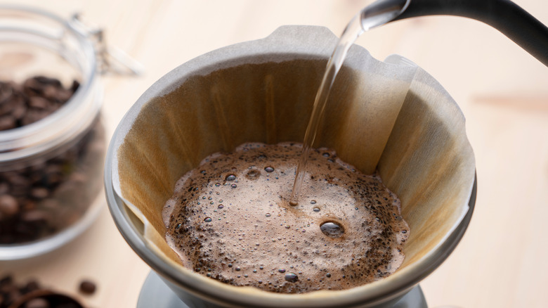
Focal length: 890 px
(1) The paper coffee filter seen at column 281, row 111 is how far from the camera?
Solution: About 299 millimeters
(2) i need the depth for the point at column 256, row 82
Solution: About 290 millimeters
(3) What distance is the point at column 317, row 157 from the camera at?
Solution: About 301 millimeters
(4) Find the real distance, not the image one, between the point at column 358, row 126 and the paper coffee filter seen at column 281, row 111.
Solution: About 26 millimeters
